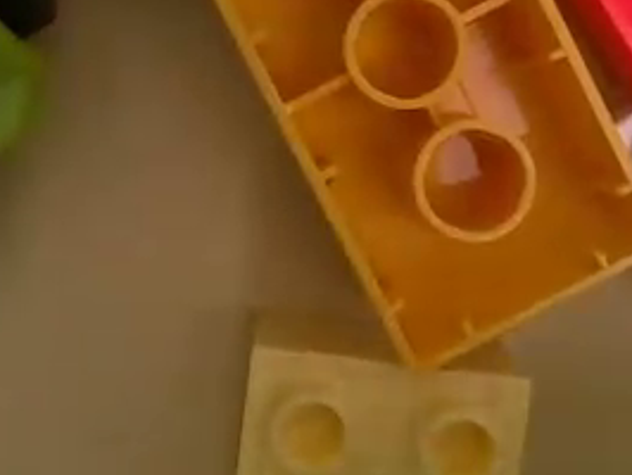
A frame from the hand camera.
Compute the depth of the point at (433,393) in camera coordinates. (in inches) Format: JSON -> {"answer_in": 4.2}
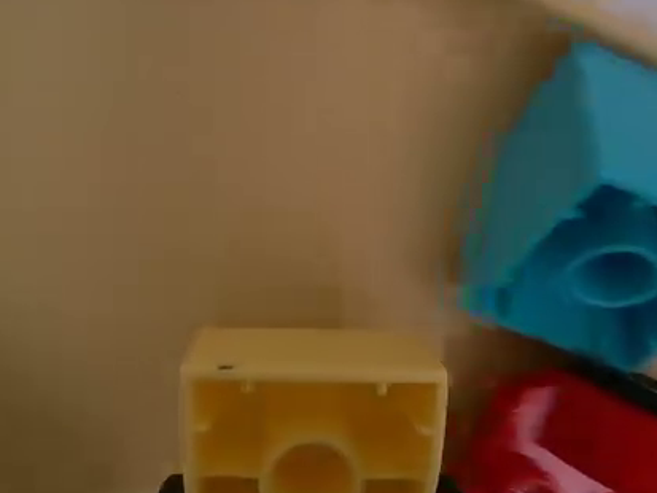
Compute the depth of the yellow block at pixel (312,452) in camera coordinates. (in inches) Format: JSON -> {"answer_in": 2.9}
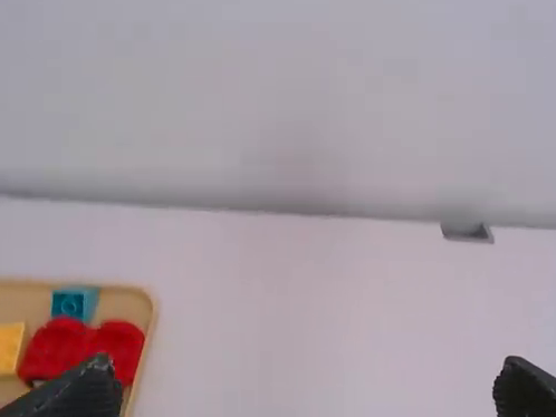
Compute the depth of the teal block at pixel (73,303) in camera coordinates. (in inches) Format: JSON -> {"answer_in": 16.5}
